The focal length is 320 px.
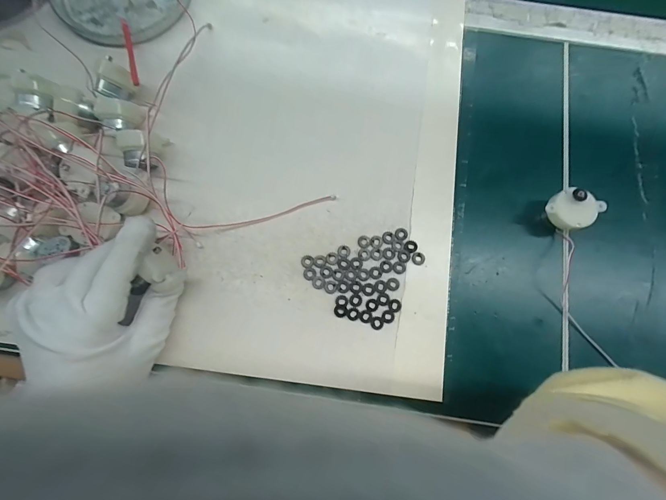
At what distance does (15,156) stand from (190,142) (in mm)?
121

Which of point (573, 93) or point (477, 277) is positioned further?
point (573, 93)

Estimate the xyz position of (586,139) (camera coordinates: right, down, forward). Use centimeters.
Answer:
(22.8, -9.9, 28.5)

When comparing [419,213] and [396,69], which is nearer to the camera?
[419,213]

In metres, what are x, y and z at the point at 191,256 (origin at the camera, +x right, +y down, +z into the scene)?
(-0.115, 0.005, 0.258)

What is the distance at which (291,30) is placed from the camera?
0.304m

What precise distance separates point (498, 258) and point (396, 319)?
0.102 m

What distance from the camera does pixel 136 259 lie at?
21.5cm

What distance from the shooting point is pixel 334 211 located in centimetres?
27.1

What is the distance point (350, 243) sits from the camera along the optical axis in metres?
0.264

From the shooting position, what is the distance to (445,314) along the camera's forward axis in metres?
0.255

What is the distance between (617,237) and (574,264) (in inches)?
1.77

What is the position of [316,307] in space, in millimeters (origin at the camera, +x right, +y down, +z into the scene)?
(-13, 45, 250)

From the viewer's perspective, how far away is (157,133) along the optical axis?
263mm

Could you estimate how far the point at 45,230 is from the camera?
0.241m

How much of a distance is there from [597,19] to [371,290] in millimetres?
344

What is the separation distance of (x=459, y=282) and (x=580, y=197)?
110mm

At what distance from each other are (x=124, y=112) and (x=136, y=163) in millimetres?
54

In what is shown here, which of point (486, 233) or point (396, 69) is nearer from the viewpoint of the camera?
point (486, 233)

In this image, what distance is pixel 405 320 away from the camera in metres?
0.253

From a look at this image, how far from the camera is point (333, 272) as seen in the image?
10.11 inches
